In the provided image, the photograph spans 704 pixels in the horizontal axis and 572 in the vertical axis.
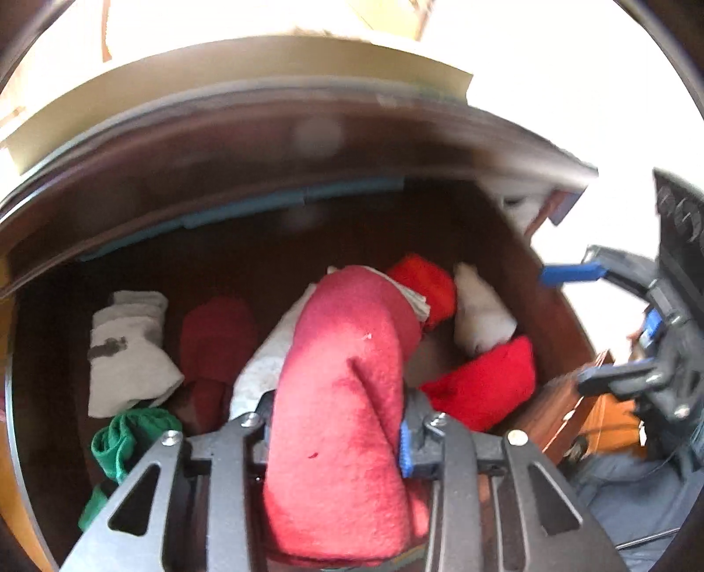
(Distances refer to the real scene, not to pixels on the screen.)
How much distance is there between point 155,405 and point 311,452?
0.483 feet

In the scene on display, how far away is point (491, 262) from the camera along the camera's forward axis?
0.252 m

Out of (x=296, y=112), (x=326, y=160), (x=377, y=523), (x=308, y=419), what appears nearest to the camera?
(x=377, y=523)

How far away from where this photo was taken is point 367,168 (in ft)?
0.446

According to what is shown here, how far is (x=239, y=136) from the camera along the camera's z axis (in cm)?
8.8

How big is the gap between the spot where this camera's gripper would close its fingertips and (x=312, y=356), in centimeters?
4.9

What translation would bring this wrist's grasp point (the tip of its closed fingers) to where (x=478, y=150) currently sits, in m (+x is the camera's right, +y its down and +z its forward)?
(0.096, -0.141, 0.021)

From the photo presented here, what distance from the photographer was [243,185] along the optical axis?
11.4 centimetres

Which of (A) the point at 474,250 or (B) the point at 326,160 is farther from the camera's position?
(A) the point at 474,250

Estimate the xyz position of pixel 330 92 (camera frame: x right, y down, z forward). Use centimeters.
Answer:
(-0.6, -9.0, 9.0)

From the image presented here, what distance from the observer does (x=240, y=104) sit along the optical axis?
0.076 m

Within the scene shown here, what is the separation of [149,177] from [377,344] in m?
0.114

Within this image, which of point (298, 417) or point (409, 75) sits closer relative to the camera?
point (298, 417)

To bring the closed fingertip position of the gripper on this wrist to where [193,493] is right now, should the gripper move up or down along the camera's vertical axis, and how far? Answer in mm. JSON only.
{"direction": "down", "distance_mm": 22}

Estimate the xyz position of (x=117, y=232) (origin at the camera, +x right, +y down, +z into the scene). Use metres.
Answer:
(-0.115, -0.035, 0.097)

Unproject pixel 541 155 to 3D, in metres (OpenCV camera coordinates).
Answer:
(0.190, -0.140, 0.178)

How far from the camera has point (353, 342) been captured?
0.282 feet

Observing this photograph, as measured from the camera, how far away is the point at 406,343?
0.347 feet

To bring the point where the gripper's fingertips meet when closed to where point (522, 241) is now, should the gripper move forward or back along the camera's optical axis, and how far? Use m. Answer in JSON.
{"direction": "forward", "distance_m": 0.083}

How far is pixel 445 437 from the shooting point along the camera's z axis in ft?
0.220

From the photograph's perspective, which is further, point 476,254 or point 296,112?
point 476,254

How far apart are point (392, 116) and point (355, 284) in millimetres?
86

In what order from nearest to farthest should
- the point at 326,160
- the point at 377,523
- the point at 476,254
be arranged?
the point at 377,523 → the point at 326,160 → the point at 476,254

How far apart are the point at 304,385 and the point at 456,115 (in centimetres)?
15.6

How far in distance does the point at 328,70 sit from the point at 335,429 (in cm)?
15.1

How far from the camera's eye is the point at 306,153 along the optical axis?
11.2 cm

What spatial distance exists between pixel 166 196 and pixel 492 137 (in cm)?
20.1
